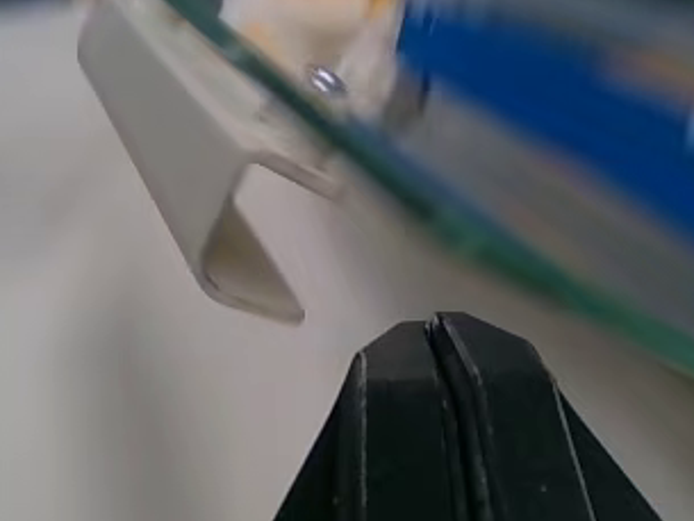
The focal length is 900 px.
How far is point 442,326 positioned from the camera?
0.278 ft

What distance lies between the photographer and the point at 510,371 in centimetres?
7.5

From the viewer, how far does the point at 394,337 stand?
0.087m

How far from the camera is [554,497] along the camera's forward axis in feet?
0.208

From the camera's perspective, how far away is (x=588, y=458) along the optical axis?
0.067 metres

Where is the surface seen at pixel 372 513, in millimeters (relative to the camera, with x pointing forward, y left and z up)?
(62, -2, -18)

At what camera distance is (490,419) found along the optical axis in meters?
0.069

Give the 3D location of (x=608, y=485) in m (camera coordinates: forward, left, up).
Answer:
(0.065, -0.019, -0.017)

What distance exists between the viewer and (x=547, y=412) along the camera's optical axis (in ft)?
0.231

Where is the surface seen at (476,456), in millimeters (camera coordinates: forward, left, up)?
(66, -10, -14)

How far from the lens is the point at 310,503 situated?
0.068 meters

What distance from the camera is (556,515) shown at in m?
0.062
